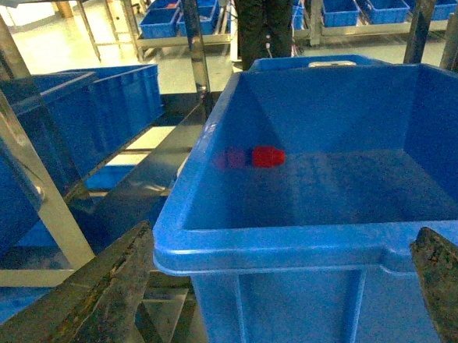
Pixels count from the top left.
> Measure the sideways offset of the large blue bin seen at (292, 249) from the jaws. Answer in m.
0.01 right
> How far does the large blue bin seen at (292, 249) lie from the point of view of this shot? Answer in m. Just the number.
0.16
